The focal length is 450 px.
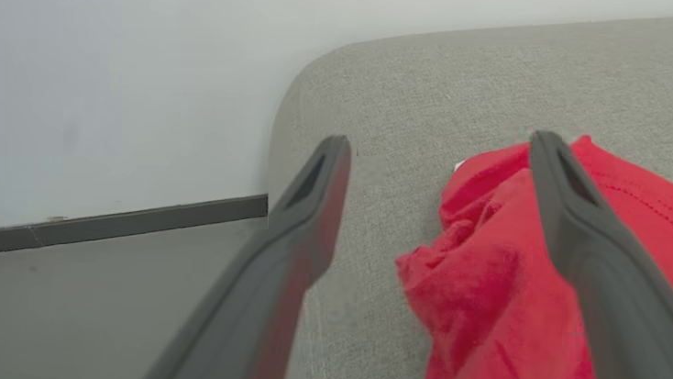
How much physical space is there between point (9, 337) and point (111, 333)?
0.117 meters

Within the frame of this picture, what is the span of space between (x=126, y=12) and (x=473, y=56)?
13.87 inches

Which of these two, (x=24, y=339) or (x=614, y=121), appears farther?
(x=24, y=339)

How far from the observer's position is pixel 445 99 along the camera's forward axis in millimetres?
292

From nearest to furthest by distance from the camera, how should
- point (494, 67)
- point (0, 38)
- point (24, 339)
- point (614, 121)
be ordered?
point (614, 121), point (494, 67), point (0, 38), point (24, 339)

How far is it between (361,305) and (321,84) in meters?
0.191

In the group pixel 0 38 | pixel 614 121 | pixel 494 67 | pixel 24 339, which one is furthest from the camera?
pixel 24 339

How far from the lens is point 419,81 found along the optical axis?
12.26 inches

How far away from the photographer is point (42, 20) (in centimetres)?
47.2

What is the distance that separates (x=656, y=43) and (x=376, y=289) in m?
0.292

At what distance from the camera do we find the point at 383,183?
0.867 feet

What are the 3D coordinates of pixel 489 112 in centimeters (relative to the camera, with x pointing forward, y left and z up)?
(27.8, -9.9, 4.9)

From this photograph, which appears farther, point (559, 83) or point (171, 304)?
point (171, 304)

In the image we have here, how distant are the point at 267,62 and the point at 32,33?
22.7 centimetres

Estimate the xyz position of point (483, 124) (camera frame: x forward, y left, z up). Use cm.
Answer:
(27.0, -9.2, 4.0)

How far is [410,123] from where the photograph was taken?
11.27 inches

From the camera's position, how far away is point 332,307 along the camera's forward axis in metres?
0.241

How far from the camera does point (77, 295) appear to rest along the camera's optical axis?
64.3cm

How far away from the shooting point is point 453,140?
26.7cm

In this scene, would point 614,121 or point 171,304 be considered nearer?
point 614,121

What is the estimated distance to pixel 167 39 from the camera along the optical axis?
1.614 feet

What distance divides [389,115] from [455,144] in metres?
0.053

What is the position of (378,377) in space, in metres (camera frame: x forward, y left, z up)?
(0.210, -0.020, -0.082)
